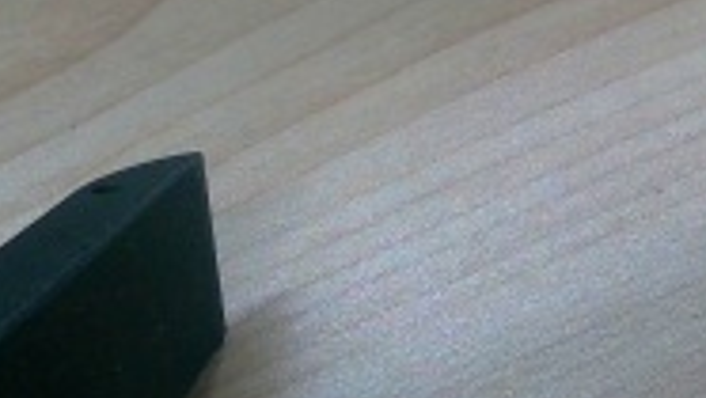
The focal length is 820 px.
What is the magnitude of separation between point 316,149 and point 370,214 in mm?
17

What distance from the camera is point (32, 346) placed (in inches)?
2.71

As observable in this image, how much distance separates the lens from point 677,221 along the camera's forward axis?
13.2 centimetres

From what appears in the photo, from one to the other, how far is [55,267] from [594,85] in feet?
0.343

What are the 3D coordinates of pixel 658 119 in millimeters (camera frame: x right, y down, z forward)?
(55, -14, 142)

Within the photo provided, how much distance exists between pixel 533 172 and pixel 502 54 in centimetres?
2.7

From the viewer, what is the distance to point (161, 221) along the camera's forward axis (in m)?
0.086

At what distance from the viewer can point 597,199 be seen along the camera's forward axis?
13.6cm

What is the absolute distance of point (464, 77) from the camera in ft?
0.503

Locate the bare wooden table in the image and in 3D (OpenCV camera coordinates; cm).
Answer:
(639, 51), at (5.5, -2.8, 15.0)

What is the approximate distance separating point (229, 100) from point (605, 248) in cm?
7.3

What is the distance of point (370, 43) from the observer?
161 millimetres

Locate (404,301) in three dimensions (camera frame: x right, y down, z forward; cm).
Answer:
(0.9, 1.6, 13.2)

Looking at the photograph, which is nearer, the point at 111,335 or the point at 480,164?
the point at 111,335

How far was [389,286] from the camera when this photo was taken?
0.134m

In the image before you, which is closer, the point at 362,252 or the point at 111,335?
the point at 111,335

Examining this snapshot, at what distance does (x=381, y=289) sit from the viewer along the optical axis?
134 mm
